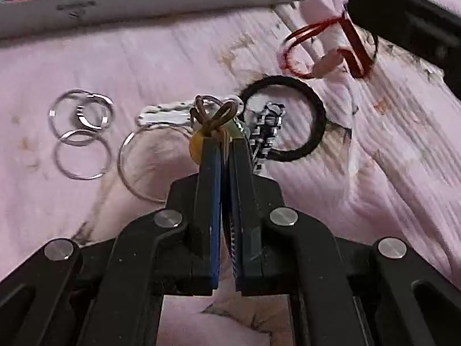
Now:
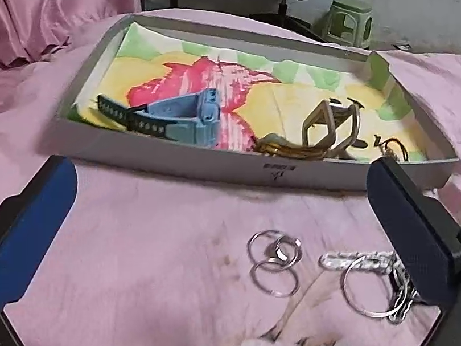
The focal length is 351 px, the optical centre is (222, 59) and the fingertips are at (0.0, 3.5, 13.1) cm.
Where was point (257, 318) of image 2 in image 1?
[64, 215]
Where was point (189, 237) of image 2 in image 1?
out of view
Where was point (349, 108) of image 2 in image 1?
out of view
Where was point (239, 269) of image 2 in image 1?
[39, 153]
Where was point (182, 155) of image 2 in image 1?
out of view
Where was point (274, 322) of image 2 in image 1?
[83, 216]
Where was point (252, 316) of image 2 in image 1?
[58, 213]
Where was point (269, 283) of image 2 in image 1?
[75, 164]
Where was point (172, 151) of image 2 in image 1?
out of view
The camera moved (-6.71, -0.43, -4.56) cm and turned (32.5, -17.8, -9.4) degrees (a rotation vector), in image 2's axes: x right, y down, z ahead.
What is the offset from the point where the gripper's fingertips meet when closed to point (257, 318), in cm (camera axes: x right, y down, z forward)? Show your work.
Match in image 1: (64, 215)
Lens distortion: too large to triangulate
Depth by eye ~ 14.0 cm
Right of the camera ~ 1.8 cm
Down from the camera ~ 13.0 cm
From the fingertips = (right, down, depth) - fingertips = (1.8, 13.0, 14.0) - (0.0, 3.5, 13.1) = (1.8, 9.5, 0.9) cm
Between the fingers? no
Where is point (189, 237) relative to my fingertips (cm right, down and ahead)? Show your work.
Match in image 1: out of view, so can't triangulate
Depth by eye ~ 19.3 cm
Right of the camera ~ -2.0 cm
Down from the camera ~ 10.8 cm
From the fingertips = (right, down, depth) - fingertips = (-2.0, 10.8, 19.3) - (0.0, 3.5, 13.1) = (-2.0, 7.3, 6.2) cm
Between the fingers? no
